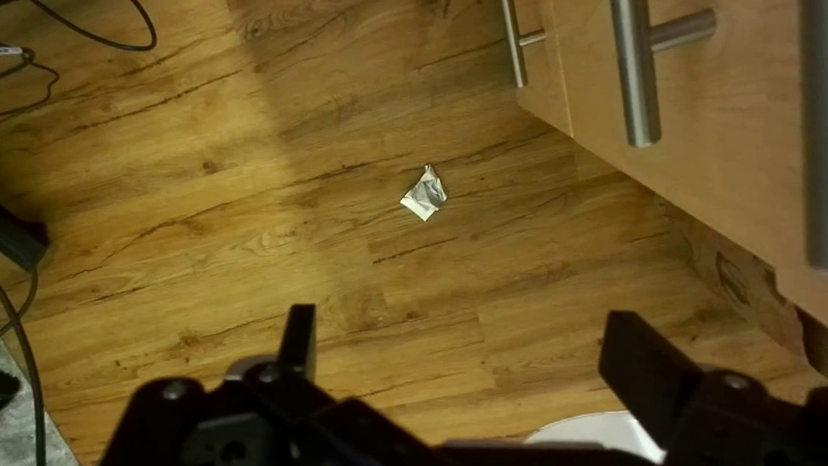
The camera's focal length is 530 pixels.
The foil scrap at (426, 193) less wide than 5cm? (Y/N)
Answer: N
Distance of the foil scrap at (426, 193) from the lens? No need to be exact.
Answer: 97cm
